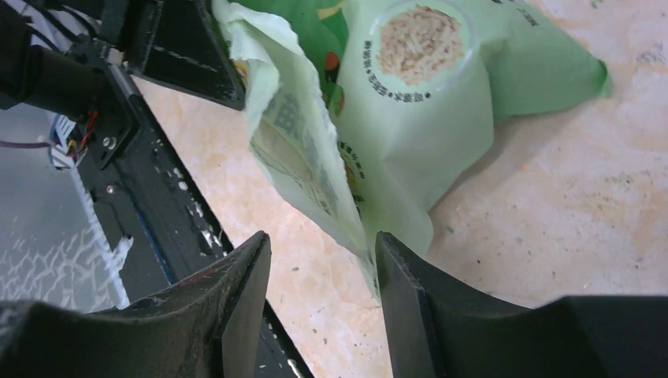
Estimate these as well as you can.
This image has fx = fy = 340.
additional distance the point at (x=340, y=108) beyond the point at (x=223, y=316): 10.3 centimetres
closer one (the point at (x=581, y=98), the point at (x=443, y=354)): the point at (x=443, y=354)
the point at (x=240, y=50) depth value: 16.7 centimetres
